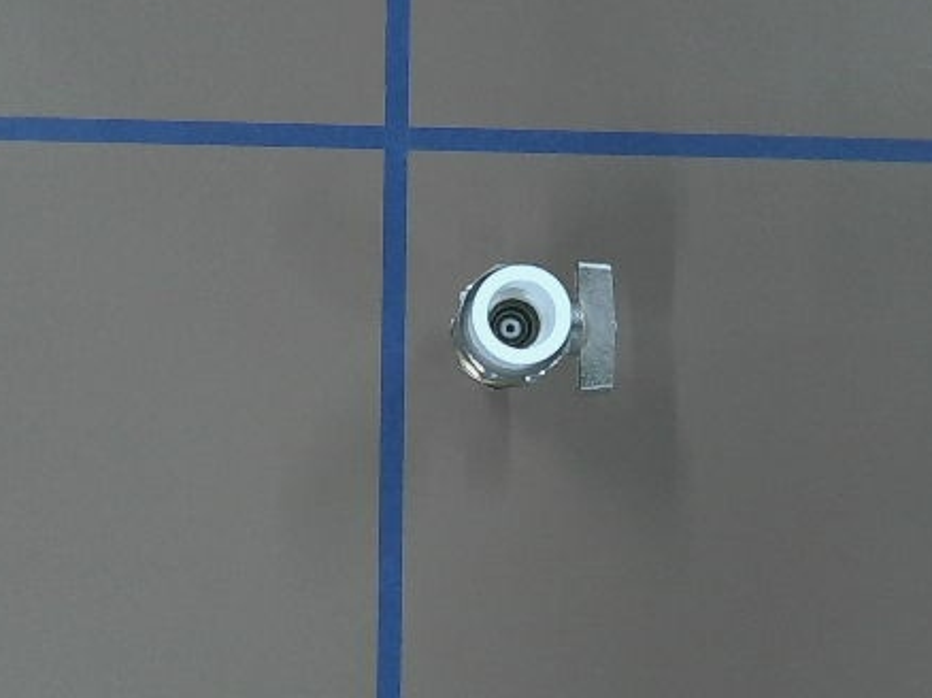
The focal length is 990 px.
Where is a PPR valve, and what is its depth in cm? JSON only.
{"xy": [520, 324], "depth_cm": 34.5}
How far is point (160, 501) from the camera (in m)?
0.41
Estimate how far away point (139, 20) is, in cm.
41.8
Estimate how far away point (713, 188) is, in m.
0.43
